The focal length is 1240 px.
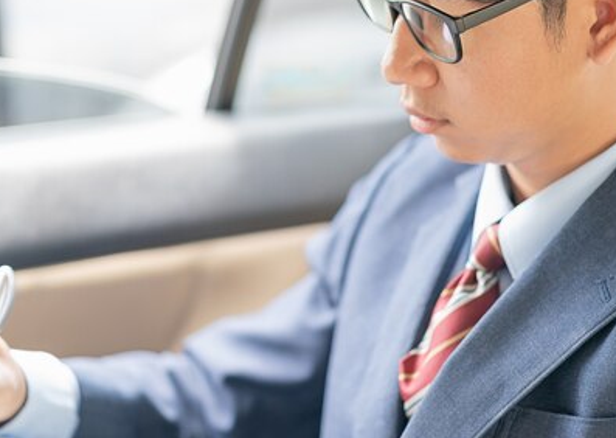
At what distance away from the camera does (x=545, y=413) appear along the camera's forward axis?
3.83ft

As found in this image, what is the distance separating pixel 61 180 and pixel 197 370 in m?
0.39

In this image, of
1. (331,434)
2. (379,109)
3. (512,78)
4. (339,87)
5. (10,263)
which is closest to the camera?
(512,78)

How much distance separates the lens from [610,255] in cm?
118

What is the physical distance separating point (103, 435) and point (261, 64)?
129 centimetres

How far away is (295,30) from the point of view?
3208mm

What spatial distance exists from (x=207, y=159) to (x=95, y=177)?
0.21m

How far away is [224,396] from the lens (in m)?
1.57

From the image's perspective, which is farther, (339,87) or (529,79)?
(339,87)

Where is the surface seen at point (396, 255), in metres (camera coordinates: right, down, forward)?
(0.10, 0.04, 1.46)

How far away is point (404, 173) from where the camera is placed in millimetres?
1509

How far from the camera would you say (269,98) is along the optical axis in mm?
2433

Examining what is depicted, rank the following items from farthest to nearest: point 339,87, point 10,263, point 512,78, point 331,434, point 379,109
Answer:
point 339,87 → point 379,109 → point 10,263 → point 331,434 → point 512,78

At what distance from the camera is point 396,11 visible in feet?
3.81

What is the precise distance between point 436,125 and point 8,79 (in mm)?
986

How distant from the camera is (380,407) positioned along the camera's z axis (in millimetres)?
1324

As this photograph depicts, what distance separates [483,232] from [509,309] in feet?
0.38

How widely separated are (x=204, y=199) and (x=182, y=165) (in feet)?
0.21

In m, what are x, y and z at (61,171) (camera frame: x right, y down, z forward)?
(-0.36, -0.07, 1.81)

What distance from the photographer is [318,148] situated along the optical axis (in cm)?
208

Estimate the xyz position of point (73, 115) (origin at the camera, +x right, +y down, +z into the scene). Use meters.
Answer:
(-0.39, -0.17, 2.03)

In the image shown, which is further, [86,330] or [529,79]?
[86,330]
